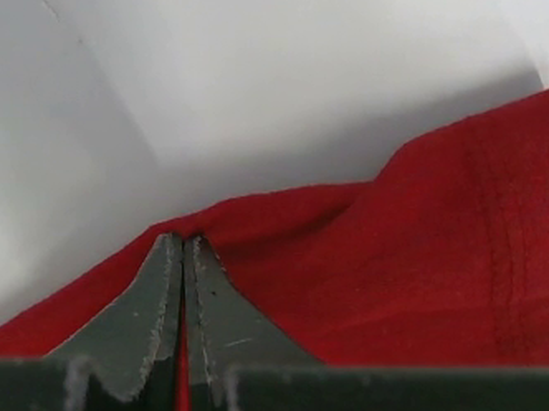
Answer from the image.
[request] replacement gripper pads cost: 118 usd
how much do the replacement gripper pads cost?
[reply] 118 usd
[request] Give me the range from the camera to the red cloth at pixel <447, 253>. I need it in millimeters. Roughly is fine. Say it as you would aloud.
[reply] one hundred fifty-five millimetres
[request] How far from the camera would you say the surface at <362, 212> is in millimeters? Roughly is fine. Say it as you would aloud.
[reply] one hundred fifty-two millimetres
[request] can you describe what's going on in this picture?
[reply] a piece of red fabric with a stitched seam is lying across a plain whitish-grey surface. two dark grey gripper fingers reach in from the bottom, with their tips close together at the fabric near its upper edge.
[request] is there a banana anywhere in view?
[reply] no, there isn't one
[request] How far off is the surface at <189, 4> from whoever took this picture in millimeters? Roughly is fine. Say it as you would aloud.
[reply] one hundred forty-one millimetres
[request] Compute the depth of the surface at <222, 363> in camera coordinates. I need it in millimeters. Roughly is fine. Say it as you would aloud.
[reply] seventy-eight millimetres
